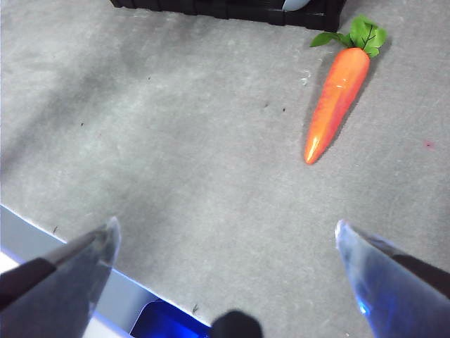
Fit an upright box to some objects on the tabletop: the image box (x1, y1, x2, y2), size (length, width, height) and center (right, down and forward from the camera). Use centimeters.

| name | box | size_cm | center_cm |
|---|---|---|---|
| orange toy carrot | [304, 15, 387, 164] | [17.4, 7.5, 3.9] | [11.3, -9.3, 36.2] |

